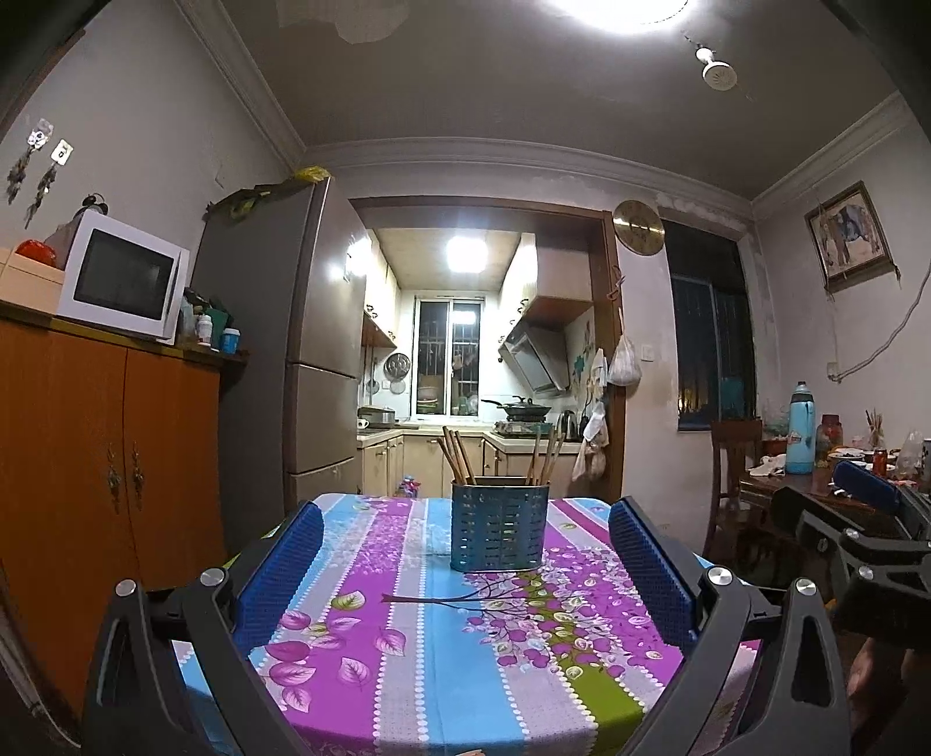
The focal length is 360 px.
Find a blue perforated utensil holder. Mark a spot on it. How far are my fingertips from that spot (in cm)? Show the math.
Where the fingertips would meet: at (463, 489), depth ≈ 13.1 cm
Blue perforated utensil holder: at (499, 515), depth ≈ 50.3 cm
Ahead = object depth - fingertip depth = 50.3 - 13.1 = 37.2 cm
Right of the fingertips ≈ 5.2 cm
Down from the fingertips ≈ 14.0 cm
Total distance = √(ahead² + right² + down²) = √(37.2² + 5.2² + 14.0²) = 40.1 cm
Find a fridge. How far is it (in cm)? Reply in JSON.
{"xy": [279, 268], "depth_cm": 105.8}
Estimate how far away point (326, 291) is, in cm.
116.8
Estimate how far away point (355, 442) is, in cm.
152.3
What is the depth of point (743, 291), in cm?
191.0
